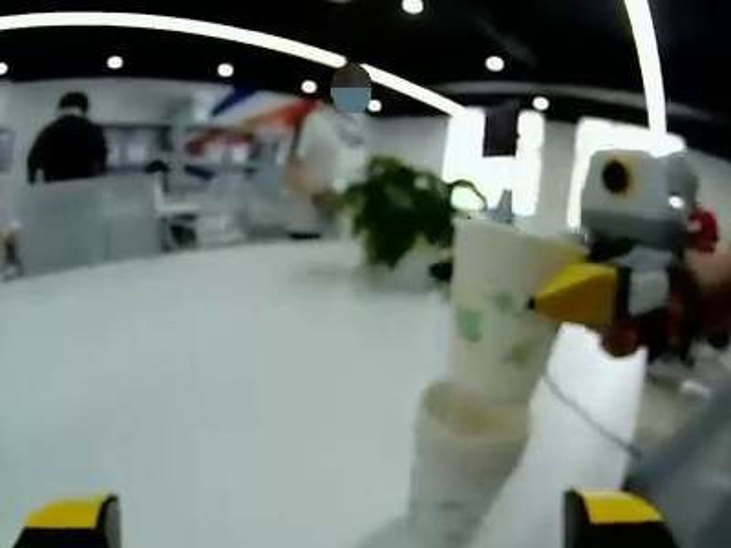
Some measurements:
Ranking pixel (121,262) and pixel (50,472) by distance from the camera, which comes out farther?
Pixel (121,262).
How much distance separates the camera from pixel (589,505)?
8.0 cm.
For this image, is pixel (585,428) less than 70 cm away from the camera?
Yes.
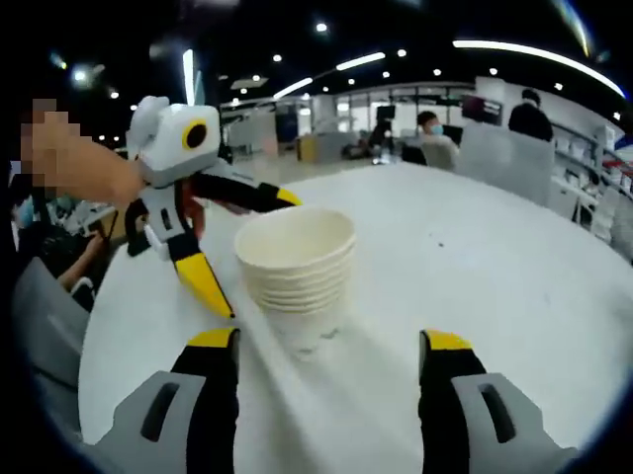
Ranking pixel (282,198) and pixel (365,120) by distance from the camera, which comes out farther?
Pixel (365,120).
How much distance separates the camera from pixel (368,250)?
30.2 cm.
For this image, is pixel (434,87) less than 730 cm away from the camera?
Yes.
